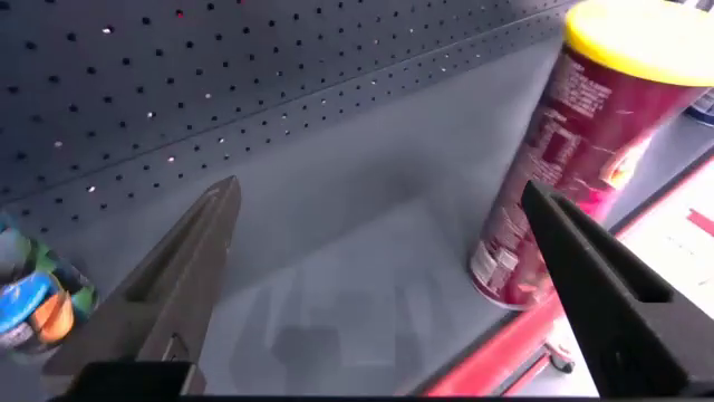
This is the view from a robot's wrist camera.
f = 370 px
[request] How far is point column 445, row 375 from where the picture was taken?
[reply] 26.1 centimetres.
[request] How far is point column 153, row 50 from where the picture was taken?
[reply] 30.4 centimetres.
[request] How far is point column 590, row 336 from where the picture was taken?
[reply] 9.1 centimetres.
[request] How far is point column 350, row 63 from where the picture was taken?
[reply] 42.4 centimetres.
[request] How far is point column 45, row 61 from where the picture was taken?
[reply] 27.0 centimetres.
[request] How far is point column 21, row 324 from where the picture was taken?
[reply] 24.6 centimetres.
